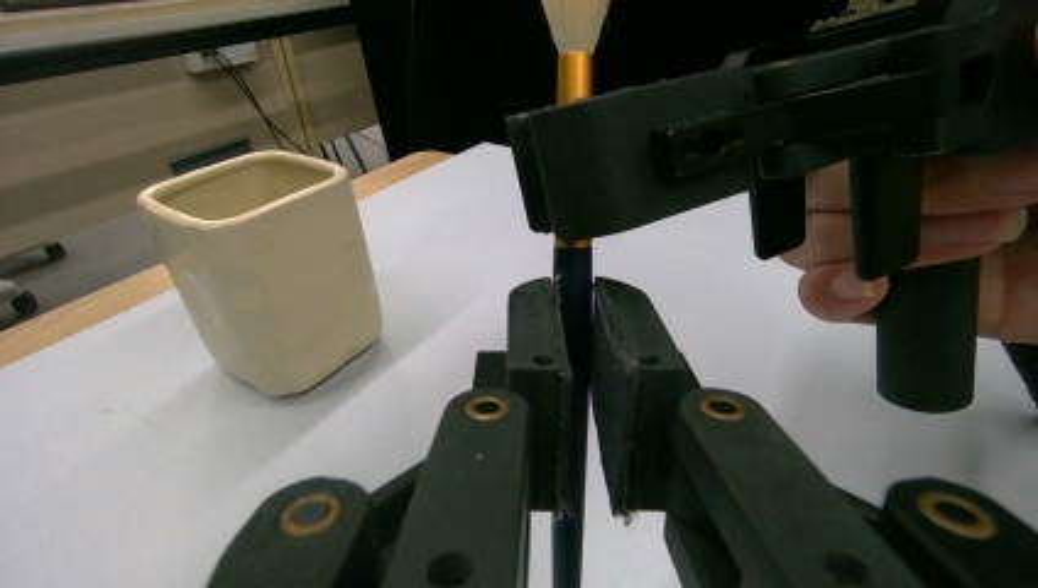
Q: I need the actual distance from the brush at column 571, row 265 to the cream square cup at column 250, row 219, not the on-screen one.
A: approx 18.7 cm
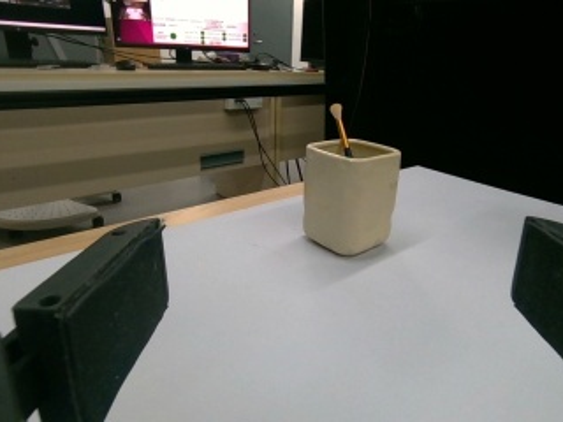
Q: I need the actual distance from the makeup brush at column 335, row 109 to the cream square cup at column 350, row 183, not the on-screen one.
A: approx 12.3 cm
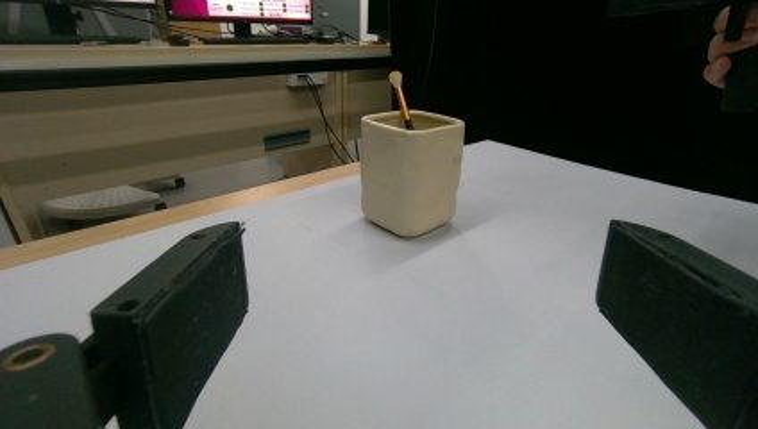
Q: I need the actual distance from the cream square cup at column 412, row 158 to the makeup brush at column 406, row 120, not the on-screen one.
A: approx 8.5 cm
